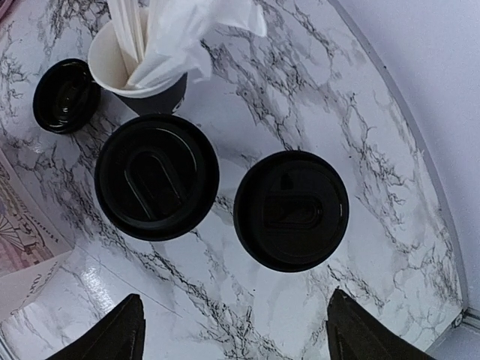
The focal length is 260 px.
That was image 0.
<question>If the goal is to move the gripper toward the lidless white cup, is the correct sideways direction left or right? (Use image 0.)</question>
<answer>left</answer>
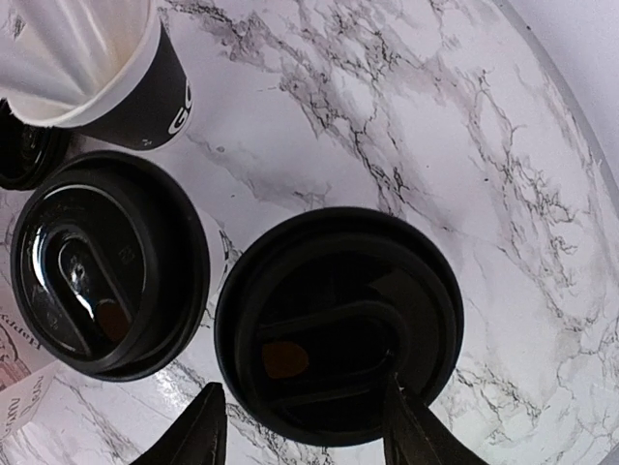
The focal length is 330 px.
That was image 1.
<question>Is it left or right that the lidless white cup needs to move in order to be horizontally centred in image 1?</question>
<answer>right</answer>
